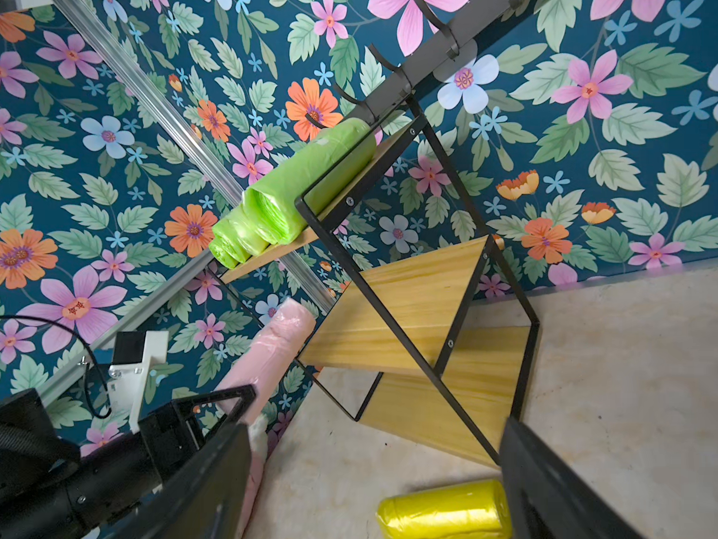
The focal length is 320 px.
Side of the yellow roll seen at x=466, y=508 with respect to the end effector: left or right?
Right.
Should the end effector go left or right so it's aligned with the pink trash-bag roll seen at x=261, y=367?
Left.
Up or down in my own frame, to aim at the yellow roll seen at x=466, y=508?
Down.
gripper pushed 11 cm where it points... still short of the pink trash-bag roll seen at x=261, y=367? Return a boolean.
True
If the end effector travels 5 cm straight along where it's pointed, does it stop short of the yellow roll seen at x=466, y=508? Return a boolean.
True
